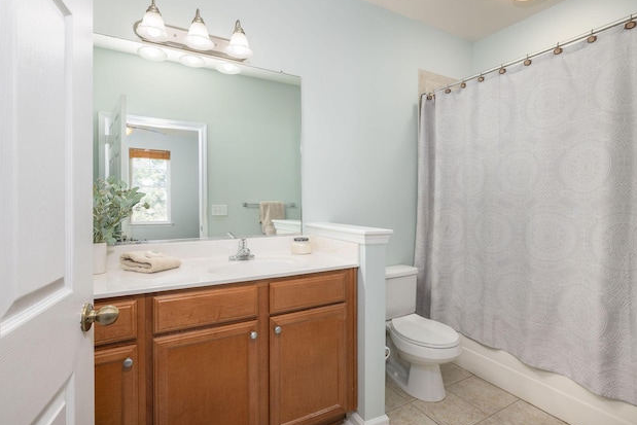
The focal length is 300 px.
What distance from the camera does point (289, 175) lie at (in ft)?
6.48

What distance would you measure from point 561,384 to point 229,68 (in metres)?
2.60

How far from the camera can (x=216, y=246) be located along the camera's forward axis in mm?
1756

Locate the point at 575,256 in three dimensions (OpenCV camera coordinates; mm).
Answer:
(1369, 236, 1616)

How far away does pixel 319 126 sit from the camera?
2.05 meters

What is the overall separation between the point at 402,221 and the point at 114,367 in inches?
79.8

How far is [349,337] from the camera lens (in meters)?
1.57

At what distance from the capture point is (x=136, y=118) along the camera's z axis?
157 cm

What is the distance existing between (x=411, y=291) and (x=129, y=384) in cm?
177

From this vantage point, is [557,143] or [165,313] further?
[557,143]

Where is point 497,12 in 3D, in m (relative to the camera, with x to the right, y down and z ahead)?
(1.38, -1.54, 2.35)

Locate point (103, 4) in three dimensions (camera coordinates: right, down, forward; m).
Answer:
(-1.05, -1.02, 1.49)

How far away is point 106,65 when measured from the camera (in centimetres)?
150

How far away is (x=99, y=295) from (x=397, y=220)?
1972mm

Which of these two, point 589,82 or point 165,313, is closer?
point 165,313

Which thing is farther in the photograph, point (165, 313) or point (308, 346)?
point (308, 346)

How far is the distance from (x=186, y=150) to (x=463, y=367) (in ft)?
7.86

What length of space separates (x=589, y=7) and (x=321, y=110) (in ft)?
6.42

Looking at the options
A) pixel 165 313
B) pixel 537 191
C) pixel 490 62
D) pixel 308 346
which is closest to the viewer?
pixel 165 313

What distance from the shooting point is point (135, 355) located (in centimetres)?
112

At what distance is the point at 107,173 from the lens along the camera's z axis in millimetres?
1512

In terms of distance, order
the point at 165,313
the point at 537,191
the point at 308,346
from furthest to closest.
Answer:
the point at 537,191
the point at 308,346
the point at 165,313

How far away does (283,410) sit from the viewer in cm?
139
